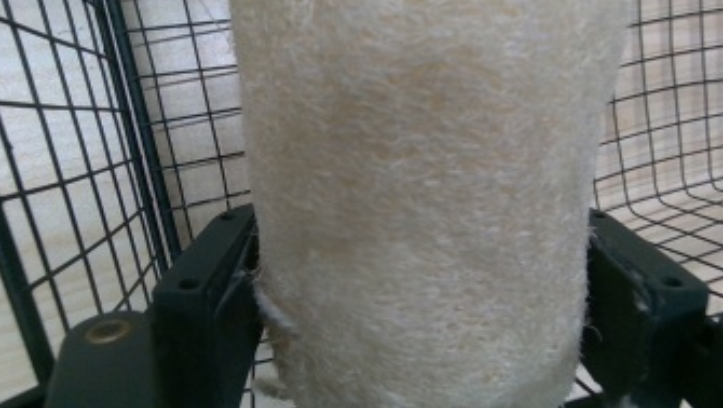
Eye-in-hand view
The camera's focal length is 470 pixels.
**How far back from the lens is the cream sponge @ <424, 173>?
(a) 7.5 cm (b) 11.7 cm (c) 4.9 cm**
(c) 4.9 cm

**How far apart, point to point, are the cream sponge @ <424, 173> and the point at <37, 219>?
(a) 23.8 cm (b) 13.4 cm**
(b) 13.4 cm

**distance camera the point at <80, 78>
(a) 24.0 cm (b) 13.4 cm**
(b) 13.4 cm

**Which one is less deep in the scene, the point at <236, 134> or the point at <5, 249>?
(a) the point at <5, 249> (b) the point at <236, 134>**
(a) the point at <5, 249>

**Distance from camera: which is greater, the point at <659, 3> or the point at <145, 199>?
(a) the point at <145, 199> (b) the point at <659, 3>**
(b) the point at <659, 3>

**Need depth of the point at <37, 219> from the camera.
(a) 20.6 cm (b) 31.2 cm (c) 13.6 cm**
(c) 13.6 cm

